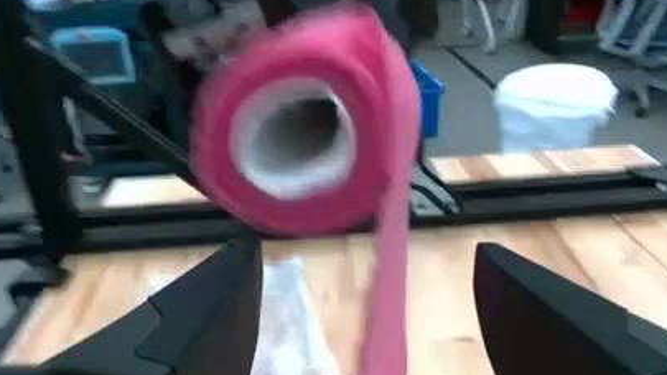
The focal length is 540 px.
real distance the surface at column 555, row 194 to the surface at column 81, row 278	540 millimetres
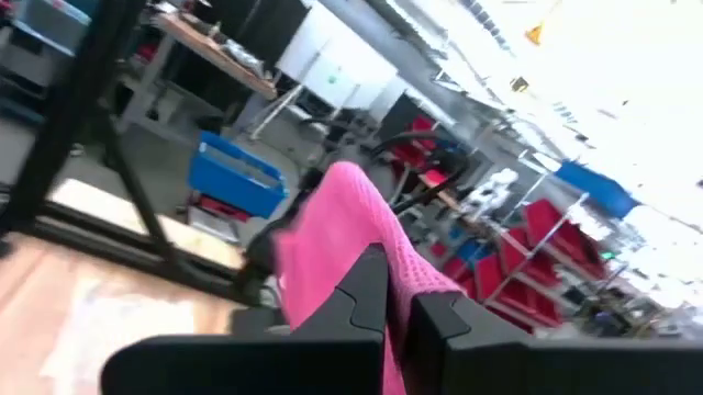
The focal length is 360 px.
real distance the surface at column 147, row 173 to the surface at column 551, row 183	3158 millimetres
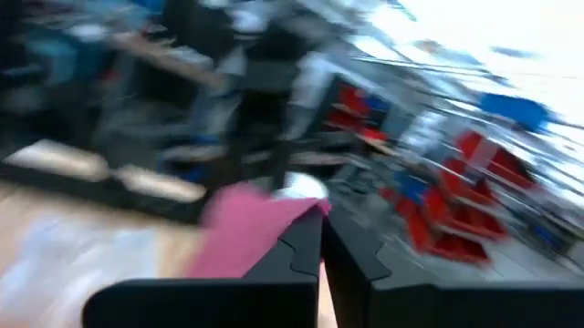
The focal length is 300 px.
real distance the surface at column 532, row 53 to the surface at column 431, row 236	2565 millimetres
